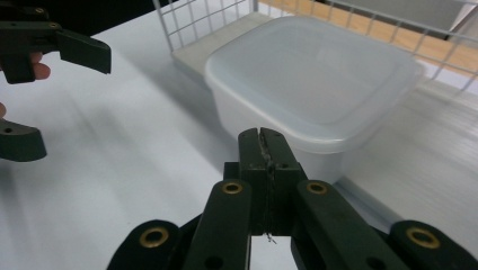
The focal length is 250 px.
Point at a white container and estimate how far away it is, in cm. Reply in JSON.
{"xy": [306, 80], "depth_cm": 16.4}
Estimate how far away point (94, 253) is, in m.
0.18
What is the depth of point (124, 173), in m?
0.22
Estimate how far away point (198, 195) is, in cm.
20.2
